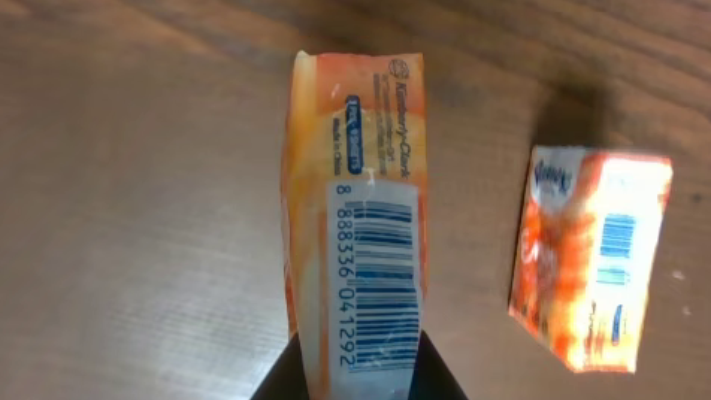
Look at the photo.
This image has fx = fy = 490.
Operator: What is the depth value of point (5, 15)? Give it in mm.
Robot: 183 mm
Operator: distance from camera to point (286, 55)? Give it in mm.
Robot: 193 mm
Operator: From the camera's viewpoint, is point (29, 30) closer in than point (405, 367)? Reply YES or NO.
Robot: NO
